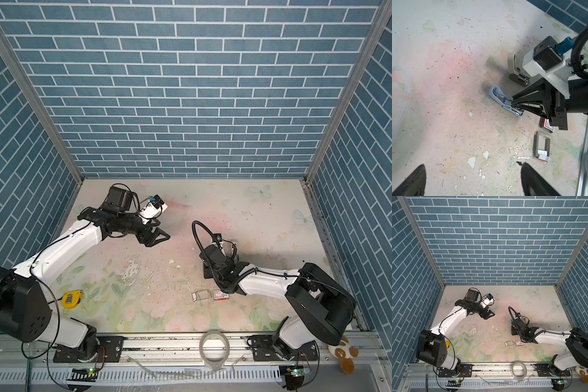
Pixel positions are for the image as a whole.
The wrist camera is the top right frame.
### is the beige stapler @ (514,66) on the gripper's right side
Yes

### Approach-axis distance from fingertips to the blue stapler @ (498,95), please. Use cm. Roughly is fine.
21 cm

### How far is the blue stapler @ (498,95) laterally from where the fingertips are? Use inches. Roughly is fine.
3 in to the right

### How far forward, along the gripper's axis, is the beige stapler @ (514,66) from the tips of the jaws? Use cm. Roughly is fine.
26 cm

